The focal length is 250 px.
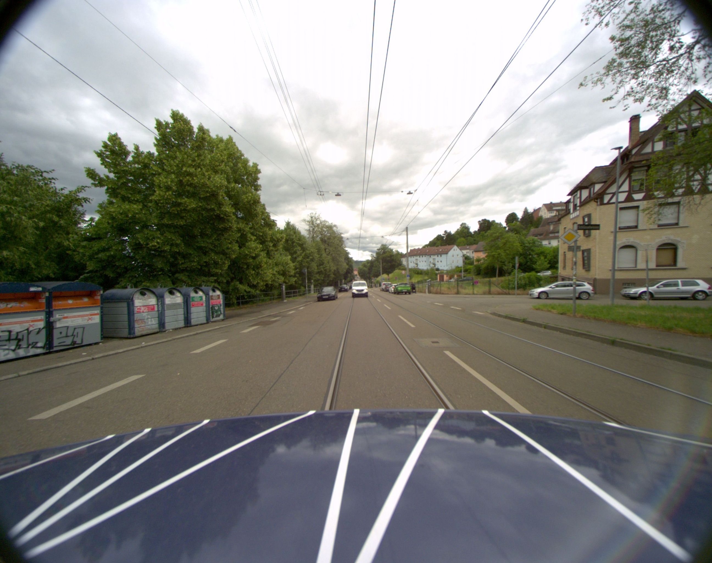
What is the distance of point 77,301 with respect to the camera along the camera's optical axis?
7500mm

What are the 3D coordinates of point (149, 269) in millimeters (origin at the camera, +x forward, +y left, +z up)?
(13212, 11005, 767)

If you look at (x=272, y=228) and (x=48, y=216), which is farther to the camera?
(x=272, y=228)

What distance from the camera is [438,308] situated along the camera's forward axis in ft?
51.9

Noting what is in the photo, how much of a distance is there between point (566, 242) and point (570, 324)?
9.11 ft

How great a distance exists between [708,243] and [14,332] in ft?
121

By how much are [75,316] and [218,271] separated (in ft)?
26.1

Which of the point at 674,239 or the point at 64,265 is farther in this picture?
the point at 674,239

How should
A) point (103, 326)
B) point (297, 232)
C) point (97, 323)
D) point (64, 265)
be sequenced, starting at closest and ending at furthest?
point (97, 323) < point (103, 326) < point (64, 265) < point (297, 232)

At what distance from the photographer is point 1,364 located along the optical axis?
5.86 metres

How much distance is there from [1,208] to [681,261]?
36709mm

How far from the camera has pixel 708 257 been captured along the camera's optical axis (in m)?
18.7

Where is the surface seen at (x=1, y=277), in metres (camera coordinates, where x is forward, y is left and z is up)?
(7.35, 10.46, 0.20)

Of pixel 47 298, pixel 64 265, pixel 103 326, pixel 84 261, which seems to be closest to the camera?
pixel 47 298

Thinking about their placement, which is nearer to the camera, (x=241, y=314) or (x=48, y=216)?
(x=48, y=216)

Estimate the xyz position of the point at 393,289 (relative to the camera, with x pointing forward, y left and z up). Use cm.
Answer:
(3730, -541, -78)

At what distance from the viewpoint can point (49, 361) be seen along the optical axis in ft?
21.5

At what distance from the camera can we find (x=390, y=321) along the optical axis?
1098 cm

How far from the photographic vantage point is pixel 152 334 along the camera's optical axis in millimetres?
8991

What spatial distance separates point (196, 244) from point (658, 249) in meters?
33.7

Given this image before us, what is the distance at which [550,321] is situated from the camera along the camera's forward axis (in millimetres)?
8910

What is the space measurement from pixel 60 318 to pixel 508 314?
1579cm

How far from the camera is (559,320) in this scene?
9060 millimetres
